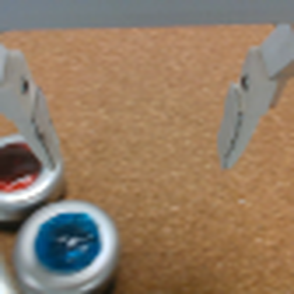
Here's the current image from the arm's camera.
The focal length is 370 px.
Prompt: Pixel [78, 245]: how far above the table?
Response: approx. 4.1 cm

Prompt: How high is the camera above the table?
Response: approx. 26.9 cm

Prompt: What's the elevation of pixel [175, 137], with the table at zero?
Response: approx. 0.0 cm

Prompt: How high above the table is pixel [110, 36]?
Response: approx. 0.0 cm

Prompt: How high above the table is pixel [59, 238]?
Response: approx. 4.3 cm

